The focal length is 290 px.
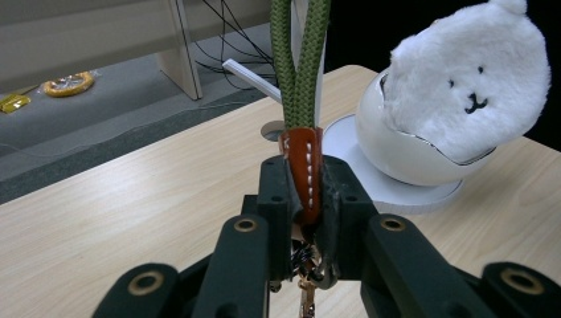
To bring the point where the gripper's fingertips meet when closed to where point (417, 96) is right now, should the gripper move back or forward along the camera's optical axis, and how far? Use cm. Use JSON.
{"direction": "forward", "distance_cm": 12.8}

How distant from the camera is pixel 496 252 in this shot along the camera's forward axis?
268 millimetres

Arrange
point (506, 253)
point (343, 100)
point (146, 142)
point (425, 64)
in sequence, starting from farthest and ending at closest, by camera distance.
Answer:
point (146, 142), point (343, 100), point (506, 253), point (425, 64)

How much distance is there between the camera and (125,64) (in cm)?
200.1

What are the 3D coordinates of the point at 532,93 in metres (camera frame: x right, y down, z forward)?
(0.220, -0.057, 0.249)

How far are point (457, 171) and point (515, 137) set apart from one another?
0.065 metres

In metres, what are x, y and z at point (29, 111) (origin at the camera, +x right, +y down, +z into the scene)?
(-1.370, -0.258, 1.556)

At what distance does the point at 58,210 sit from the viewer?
300 mm

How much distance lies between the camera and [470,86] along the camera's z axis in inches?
9.86

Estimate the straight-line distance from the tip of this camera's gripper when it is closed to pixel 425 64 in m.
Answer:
0.184

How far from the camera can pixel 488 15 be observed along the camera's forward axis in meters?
0.230

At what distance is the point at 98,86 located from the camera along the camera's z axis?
1769 millimetres

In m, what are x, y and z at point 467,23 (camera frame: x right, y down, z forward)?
(0.152, -0.111, 0.232)

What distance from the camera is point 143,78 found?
72.92 inches

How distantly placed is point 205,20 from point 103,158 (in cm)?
82.9

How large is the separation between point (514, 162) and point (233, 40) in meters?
2.011

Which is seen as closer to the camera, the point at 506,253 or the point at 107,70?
the point at 506,253

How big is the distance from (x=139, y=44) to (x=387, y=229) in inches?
60.56

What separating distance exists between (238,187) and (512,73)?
282mm

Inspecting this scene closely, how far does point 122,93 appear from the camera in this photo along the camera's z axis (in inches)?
67.34

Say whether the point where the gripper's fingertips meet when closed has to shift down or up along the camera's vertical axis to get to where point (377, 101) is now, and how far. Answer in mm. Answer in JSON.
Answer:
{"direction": "up", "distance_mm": 62}

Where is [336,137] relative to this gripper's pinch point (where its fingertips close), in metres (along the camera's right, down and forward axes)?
(0.062, -0.036, 0.255)

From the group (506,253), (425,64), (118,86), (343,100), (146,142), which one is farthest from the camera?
(118,86)

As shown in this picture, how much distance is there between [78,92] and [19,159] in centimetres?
58.0

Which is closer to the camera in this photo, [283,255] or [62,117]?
[283,255]

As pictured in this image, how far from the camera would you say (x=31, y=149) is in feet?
4.374

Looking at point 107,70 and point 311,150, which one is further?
point 107,70
